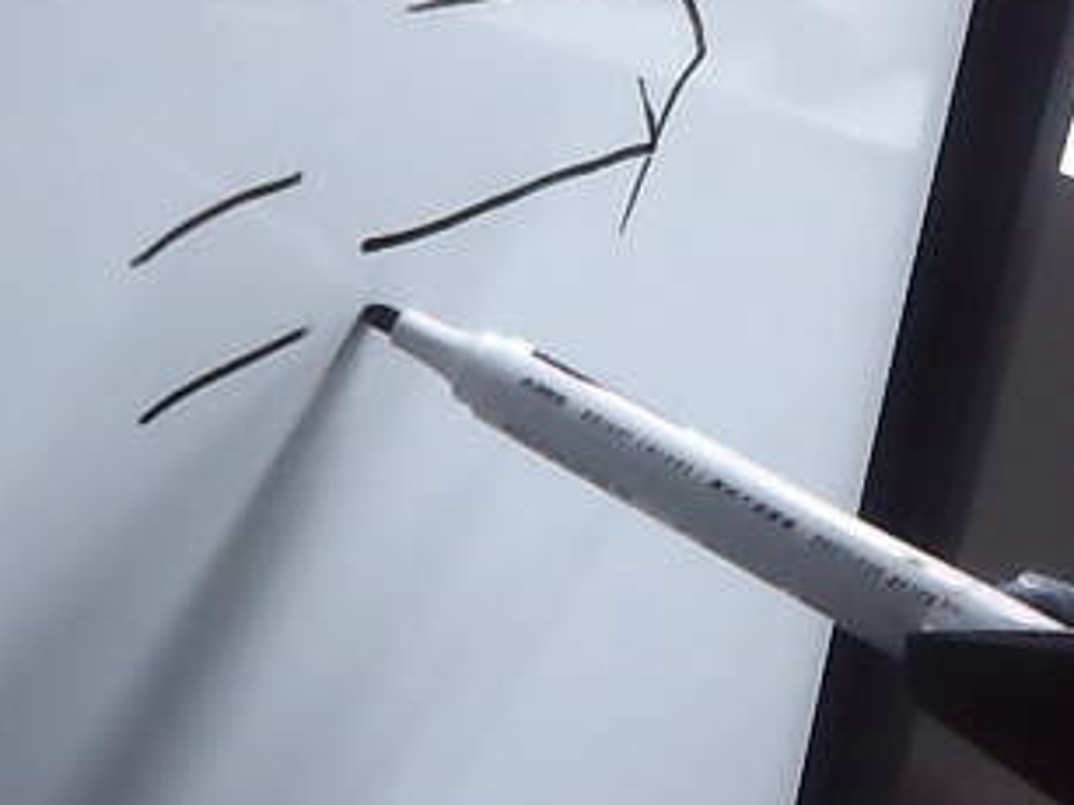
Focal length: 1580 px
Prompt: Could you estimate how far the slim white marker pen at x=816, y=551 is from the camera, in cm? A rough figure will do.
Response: Close to 23 centimetres.

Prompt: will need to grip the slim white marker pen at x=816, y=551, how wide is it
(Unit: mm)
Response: That'd be about 14 millimetres.

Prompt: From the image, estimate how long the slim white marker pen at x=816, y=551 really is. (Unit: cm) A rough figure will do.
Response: About 11 centimetres, I think.

